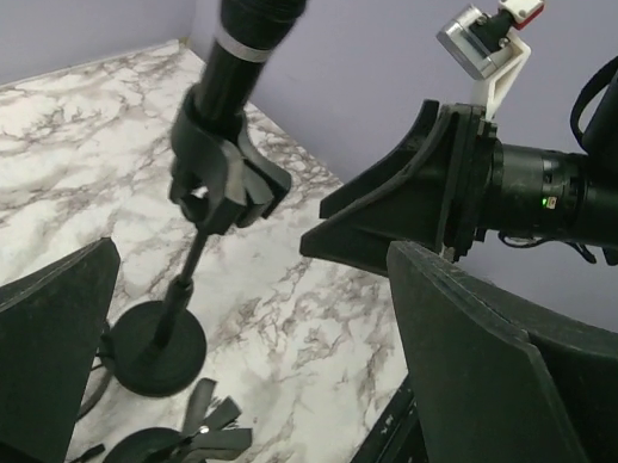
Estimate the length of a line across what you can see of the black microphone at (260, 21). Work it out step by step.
Real size ≈ 3.7 cm
Opposite edges: (220, 6), (288, 33)
Apparent size = √((288 − 220)² + (33 − 6)²) = 73 px
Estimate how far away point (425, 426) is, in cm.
11.6
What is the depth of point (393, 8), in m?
0.698
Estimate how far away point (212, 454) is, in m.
0.285
